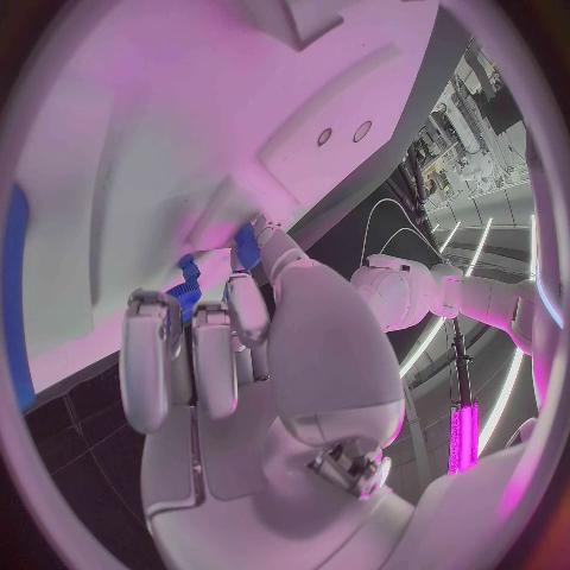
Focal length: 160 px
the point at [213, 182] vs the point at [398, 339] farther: the point at [398, 339]
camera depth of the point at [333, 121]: 8.0cm
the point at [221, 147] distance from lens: 6.3cm
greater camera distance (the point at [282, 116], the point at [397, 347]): the point at [397, 347]
